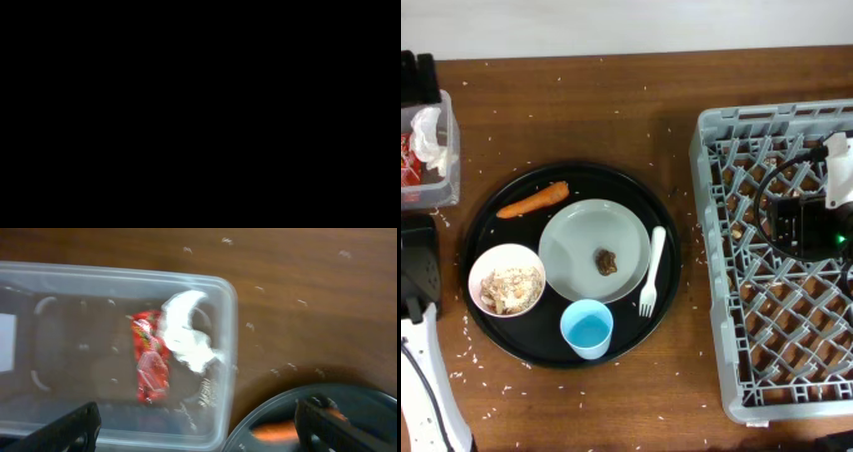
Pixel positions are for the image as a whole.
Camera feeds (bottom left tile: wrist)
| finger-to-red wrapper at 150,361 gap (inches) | 8.6 |
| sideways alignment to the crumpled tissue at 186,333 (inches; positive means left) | 0.7 |
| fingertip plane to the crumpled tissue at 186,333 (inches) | 7.5 |
